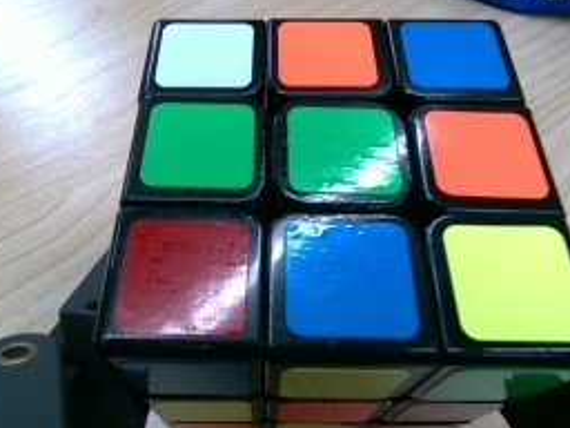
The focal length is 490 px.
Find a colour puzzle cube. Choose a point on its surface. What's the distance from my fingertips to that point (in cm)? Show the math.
Where the fingertips would meet: at (303, 262), depth: about 11.2 cm
Colour puzzle cube: at (348, 297), depth: about 6.0 cm
Forward = object depth - fingertip depth = 6.0 - 11.2 = -5.2 cm
Right of the fingertips: about 0.1 cm
Down from the fingertips: about 0.3 cm
Straight-line distance = sqrt(forward^2 + right^2 + down^2) = sqrt((-5.2)^2 + 0.1^2 + 0.3^2) = 5.2 cm
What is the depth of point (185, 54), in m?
0.08
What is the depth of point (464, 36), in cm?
8.2
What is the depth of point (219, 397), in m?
0.07
